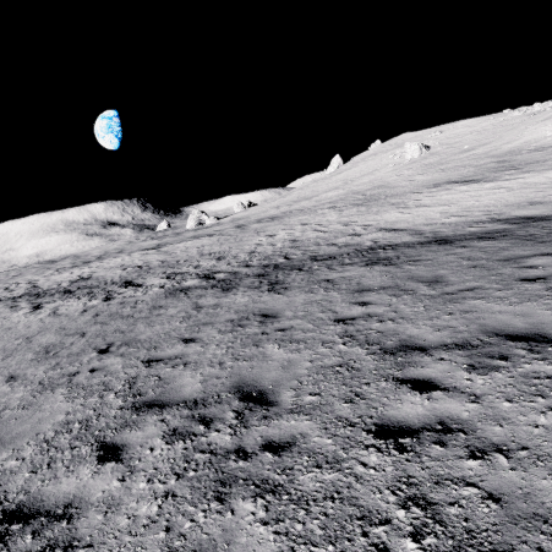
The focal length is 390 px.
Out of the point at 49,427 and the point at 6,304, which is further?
the point at 6,304

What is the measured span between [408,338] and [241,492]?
381 cm

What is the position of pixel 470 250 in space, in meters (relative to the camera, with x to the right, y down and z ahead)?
(6.17, -0.81, 11.80)

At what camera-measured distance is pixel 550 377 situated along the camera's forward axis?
14.3 feet

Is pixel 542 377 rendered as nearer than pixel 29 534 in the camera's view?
No

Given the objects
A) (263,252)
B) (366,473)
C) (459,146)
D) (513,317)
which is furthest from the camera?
(459,146)

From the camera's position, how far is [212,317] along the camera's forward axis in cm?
1094

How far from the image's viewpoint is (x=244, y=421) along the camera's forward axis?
17.0 ft

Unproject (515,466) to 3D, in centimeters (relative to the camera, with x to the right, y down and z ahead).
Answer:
(213, 169, 324)

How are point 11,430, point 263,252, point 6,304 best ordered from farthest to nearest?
point 6,304
point 263,252
point 11,430

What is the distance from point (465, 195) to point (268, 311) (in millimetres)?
19820

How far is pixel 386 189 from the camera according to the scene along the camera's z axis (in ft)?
126

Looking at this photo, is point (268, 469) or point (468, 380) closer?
point (268, 469)

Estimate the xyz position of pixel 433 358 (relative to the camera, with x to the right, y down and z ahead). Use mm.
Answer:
(2349, 1215, 5563)

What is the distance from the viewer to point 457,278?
9198 mm

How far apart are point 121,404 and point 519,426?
582 centimetres

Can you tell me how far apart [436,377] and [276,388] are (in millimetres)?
2318

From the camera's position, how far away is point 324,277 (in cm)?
1276

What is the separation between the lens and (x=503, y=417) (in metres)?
3.90

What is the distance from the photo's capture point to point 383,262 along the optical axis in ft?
42.5

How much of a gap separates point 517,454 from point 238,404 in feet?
11.8

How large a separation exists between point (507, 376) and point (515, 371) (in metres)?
0.17

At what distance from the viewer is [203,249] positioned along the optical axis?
31523 millimetres
